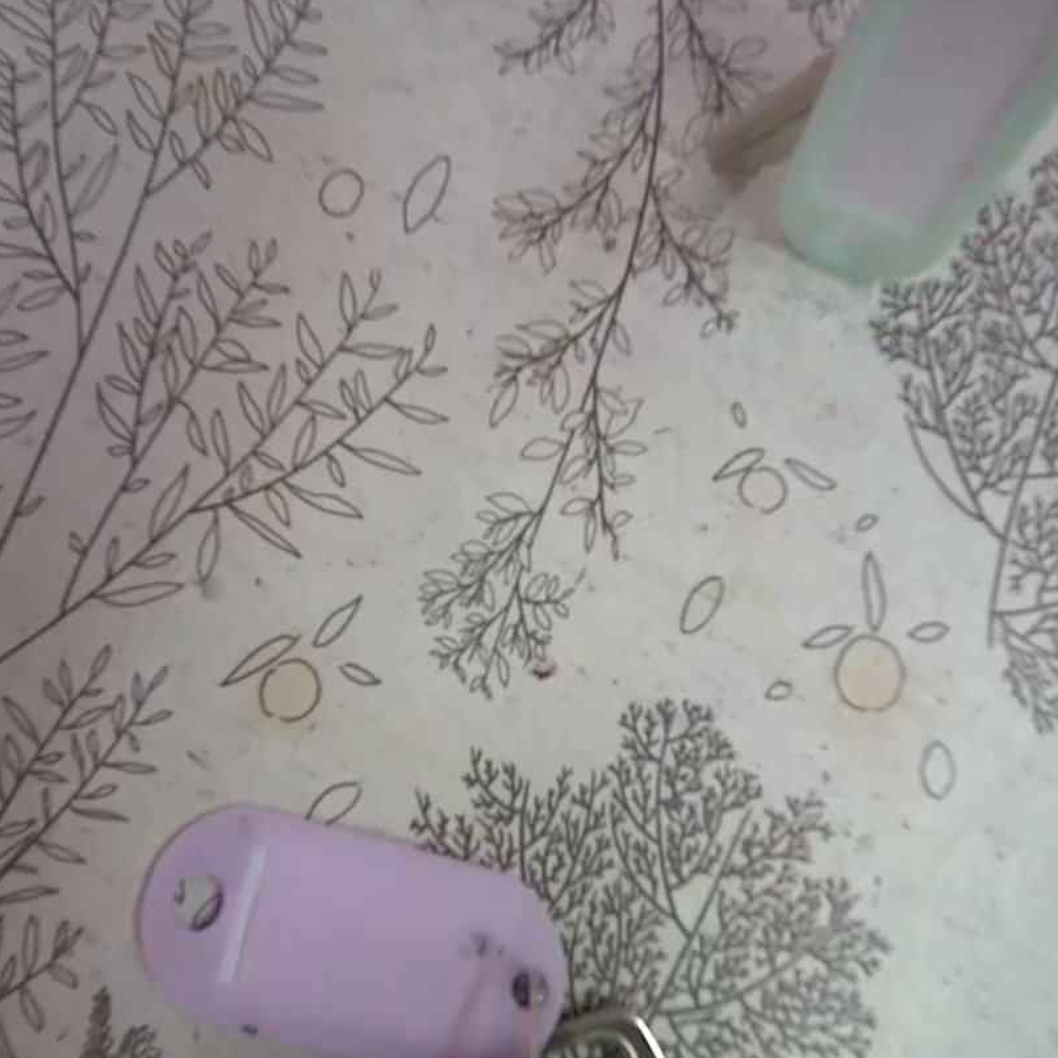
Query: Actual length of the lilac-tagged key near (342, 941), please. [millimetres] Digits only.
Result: 51
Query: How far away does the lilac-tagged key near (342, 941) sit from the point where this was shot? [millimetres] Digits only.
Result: 102
